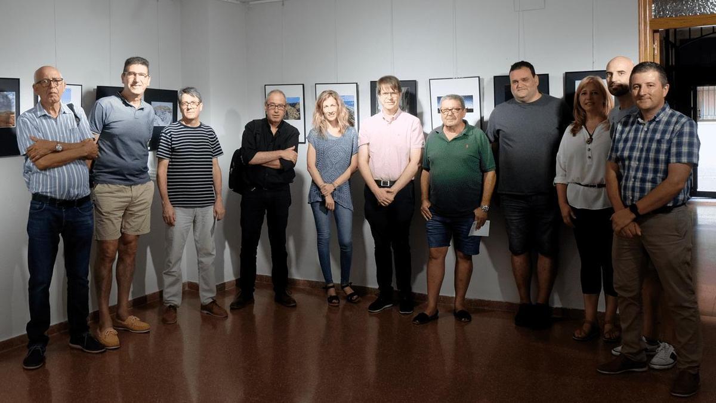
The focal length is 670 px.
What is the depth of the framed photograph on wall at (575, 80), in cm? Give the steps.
Edges: (562, 87), (605, 87)
True span ≈ 32.0 cm
Span in pixels = 605 - 562 = 43 px
Depth = focal length * true span / span in pixels = 670 * 32.0 / 43 = 498.6 cm
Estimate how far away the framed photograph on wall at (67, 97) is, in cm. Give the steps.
Edges: (34, 93), (82, 95)
True span ≈ 34.9 cm
Span in pixels = sqrt((82 - 34)^2 + (95 - 93)^2) = 48 px
Depth = focal length * true span / span in pixels = 670 * 34.9 / 48 = 487.1 cm
